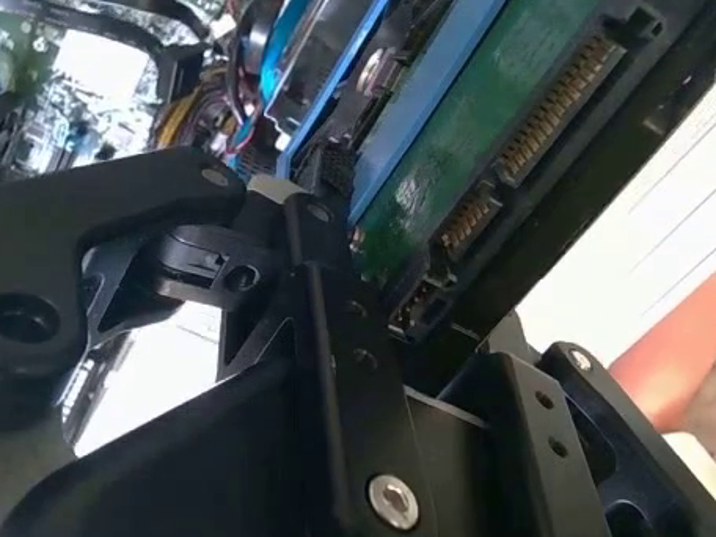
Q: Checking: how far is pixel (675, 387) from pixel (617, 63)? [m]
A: 0.645 m
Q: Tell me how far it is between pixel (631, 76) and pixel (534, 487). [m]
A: 0.057 m
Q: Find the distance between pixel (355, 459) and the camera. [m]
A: 0.067 m
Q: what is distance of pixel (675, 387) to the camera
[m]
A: 0.643 m
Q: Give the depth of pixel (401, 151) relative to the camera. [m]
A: 0.128 m
